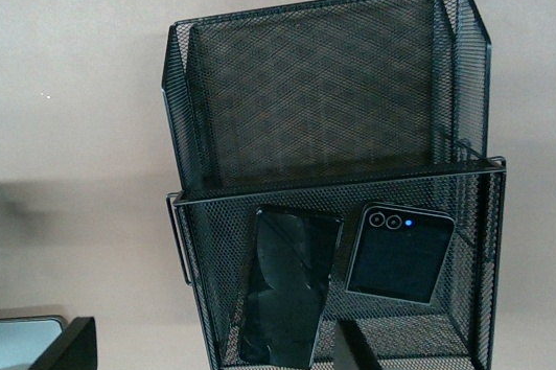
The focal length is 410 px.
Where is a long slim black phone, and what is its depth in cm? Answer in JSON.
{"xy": [287, 286], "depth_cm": 34.9}
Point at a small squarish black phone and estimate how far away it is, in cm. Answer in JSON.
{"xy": [399, 255], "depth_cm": 32.7}
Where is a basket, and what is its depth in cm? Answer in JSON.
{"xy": [327, 87], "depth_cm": 42.3}
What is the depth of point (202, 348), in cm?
55.4
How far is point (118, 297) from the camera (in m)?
0.538
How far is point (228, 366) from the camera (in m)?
0.400
